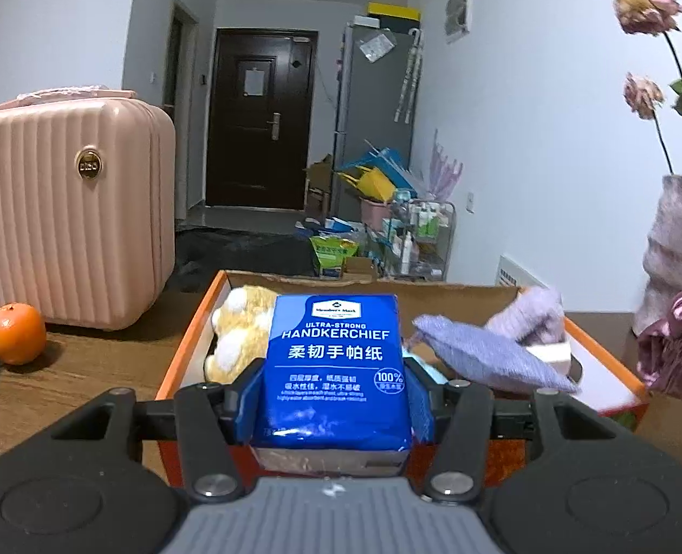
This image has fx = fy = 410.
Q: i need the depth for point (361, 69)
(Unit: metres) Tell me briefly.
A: The depth is 2.62 m.
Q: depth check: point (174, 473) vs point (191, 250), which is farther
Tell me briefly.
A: Farther: point (191, 250)
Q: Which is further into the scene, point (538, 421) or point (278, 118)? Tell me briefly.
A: Point (278, 118) is further away.
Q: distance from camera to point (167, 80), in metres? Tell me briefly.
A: Roughly 3.11 m.
